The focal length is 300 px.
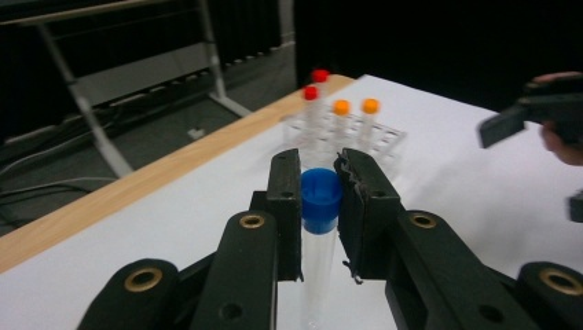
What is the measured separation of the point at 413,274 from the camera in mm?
61

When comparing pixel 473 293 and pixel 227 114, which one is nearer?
pixel 473 293

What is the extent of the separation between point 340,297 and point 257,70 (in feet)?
7.522

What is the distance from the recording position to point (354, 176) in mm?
86

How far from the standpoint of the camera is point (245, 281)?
0.175 feet

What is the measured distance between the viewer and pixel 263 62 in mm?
2527

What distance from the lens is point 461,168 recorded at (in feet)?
1.464

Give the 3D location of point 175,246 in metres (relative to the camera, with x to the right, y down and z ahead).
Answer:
(-0.141, 0.098, 0.361)

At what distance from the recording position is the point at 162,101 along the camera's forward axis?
6.687ft

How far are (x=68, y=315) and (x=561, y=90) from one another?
50.8 centimetres

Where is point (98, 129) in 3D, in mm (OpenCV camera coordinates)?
(-998, -184, 1531)

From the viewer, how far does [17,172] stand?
1.515 m

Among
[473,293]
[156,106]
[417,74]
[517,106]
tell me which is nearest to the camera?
[473,293]

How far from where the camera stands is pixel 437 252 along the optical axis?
6.0cm

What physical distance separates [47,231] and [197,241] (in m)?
0.231

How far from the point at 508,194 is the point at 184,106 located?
192.1 cm

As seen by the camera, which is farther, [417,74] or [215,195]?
[417,74]
